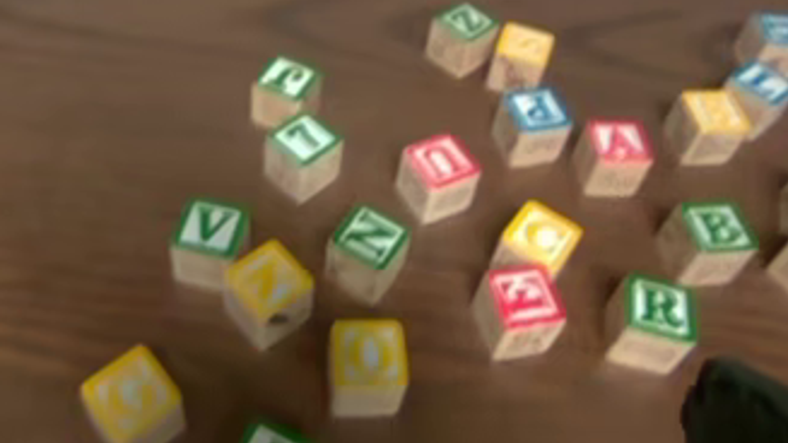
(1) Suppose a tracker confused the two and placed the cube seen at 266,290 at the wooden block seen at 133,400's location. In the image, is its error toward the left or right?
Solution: left
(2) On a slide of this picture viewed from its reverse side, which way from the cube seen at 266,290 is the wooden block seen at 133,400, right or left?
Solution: right
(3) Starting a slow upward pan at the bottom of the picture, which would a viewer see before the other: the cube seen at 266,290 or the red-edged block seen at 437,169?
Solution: the cube
